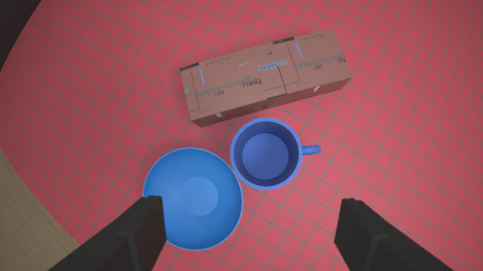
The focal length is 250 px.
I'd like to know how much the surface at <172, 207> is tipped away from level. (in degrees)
34 degrees
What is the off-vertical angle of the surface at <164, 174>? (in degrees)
42 degrees
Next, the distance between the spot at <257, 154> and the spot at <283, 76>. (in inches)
4.6 in
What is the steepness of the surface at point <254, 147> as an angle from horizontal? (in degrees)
0 degrees
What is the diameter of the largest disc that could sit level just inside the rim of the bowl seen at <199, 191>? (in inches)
5.4 in
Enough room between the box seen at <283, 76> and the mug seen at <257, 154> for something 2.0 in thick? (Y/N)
N
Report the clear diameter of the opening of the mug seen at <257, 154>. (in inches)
2.8 in
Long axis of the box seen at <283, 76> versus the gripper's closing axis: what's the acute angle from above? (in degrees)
16 degrees
